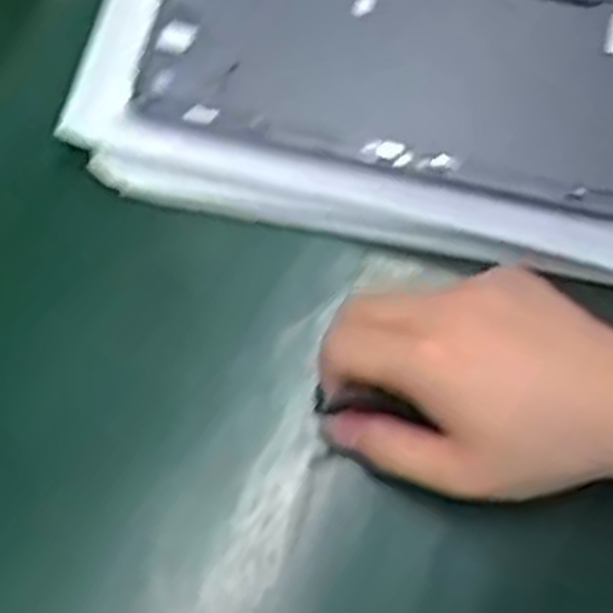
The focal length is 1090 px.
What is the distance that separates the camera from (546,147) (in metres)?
0.47

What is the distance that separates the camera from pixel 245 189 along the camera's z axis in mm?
472

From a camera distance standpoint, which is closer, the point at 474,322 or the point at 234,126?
the point at 474,322

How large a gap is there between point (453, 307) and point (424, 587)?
0.11 metres

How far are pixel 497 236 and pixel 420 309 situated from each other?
72 millimetres

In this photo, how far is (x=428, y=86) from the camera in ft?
1.55

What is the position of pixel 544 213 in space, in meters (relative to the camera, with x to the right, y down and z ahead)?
(0.100, -0.039, 0.464)

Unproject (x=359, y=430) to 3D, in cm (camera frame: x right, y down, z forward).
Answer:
(2.1, 4.8, 42.8)

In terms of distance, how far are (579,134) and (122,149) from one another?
196 millimetres

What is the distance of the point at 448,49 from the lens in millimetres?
484

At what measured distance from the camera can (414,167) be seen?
0.47m

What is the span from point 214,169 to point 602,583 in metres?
0.23

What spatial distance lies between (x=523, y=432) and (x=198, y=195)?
17.3cm

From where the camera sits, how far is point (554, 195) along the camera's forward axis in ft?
1.53

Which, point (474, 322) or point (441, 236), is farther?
point (441, 236)

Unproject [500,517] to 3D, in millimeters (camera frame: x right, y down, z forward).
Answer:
(75, 81, 428)

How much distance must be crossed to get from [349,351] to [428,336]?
0.117 feet

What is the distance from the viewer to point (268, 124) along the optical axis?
47.9 cm

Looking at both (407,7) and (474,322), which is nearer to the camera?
(474,322)

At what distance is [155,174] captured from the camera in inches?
18.58

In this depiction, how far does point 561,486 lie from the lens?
415mm
